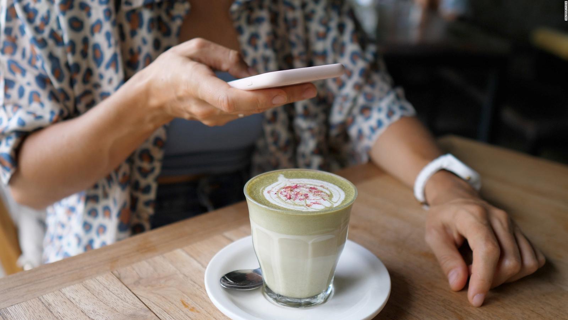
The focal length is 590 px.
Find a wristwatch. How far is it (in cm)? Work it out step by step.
Location: (447, 166)
Edge pixels: (414, 181), (475, 170)
Size in the image = sqrt((475 - 414)**2 + (181 - 170)**2) = 62 px
Real size ~ 6.8 cm
Distance from the camera = focal length * real size / size in the image = 590 * 6.8 / 62 = 64.7 cm
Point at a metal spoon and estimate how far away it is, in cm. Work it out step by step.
Location: (242, 280)
Edge pixels: (219, 282), (262, 278)
Size in the image = sqrt((262 - 219)**2 + (282 - 278)**2) = 43 px
Real size ~ 3.4 cm
Distance from the camera = focal length * real size / size in the image = 590 * 3.4 / 43 = 46.7 cm
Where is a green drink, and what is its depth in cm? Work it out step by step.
Location: (299, 232)
Edge pixels: (298, 305), (300, 169)
Size in the image = sqrt((300 - 298)**2 + (305 - 169)**2) = 136 px
Real size ~ 10.5 cm
Distance from the camera = focal length * real size / size in the image = 590 * 10.5 / 136 = 45.6 cm
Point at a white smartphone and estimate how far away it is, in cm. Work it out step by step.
Location: (288, 76)
Edge pixels: (229, 85), (344, 69)
Size in the image = sqrt((344 - 229)**2 + (85 - 69)**2) = 116 px
Real size ~ 9.0 cm
Distance from the camera = focal length * real size / size in the image = 590 * 9.0 / 116 = 45.8 cm
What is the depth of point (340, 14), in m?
0.873
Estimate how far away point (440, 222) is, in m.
0.559
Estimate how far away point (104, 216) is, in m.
0.710
